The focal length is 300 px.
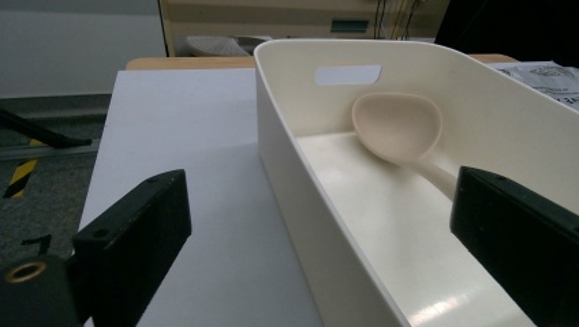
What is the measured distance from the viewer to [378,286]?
0.285ft

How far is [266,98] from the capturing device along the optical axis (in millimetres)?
174

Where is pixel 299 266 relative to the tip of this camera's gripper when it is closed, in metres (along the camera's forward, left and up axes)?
(0.080, 0.003, -0.060)

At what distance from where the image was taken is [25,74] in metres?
1.19

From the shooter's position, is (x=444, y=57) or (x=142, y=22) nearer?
(x=444, y=57)

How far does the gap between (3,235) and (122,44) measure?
807mm

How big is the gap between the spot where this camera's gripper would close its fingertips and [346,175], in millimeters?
157

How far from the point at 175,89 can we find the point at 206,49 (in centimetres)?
156.6

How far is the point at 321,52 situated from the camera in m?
0.26

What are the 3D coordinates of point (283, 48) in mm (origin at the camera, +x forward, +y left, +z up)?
(238, 5, 93)

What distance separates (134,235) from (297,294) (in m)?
0.13

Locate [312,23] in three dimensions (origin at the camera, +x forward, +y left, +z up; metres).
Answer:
(1.473, -0.111, 0.699)

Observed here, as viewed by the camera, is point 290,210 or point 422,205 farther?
point 422,205

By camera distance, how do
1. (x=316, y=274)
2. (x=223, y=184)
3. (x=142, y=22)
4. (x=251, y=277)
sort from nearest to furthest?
(x=316, y=274) < (x=251, y=277) < (x=223, y=184) < (x=142, y=22)

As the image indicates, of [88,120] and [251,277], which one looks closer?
[251,277]

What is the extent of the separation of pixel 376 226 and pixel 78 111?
151.7 cm

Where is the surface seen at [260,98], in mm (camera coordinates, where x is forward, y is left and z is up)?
(202, 20, 44)

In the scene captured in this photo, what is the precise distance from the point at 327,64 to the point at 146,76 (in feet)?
0.77

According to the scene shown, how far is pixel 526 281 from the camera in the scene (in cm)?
7.2

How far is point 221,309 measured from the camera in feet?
0.55

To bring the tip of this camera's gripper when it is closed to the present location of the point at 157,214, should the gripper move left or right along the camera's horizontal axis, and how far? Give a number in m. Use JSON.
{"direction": "left", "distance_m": 0.044}

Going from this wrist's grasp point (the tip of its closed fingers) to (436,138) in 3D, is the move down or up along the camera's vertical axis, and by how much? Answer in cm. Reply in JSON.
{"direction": "up", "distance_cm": 3.1}

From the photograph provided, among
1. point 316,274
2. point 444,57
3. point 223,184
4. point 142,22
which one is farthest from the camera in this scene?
point 142,22

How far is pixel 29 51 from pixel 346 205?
4.837 ft

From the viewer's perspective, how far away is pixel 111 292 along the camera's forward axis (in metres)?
0.06

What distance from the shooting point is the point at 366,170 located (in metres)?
0.27

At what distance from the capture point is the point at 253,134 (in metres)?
0.30
